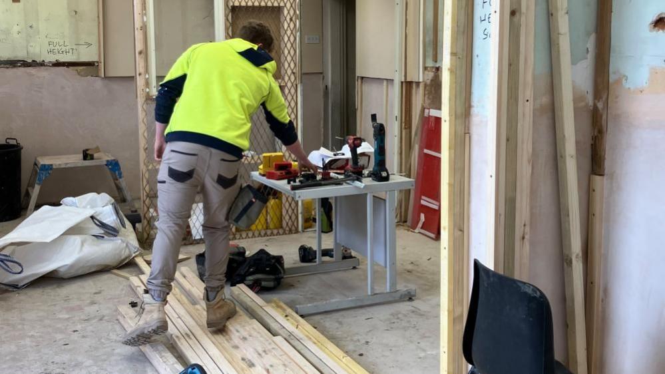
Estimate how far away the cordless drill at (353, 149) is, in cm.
446.9
